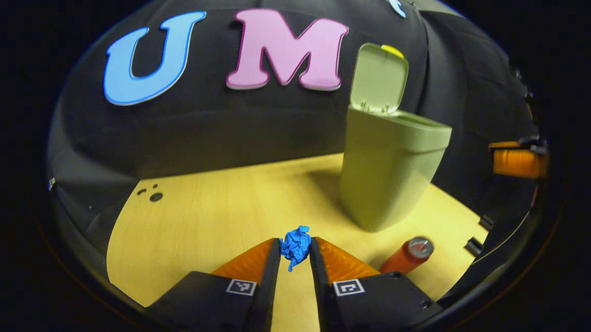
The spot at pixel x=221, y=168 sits 554 mm from the camera.
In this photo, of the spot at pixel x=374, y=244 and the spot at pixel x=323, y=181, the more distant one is the spot at pixel x=323, y=181.
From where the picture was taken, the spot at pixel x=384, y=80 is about 344 mm away.
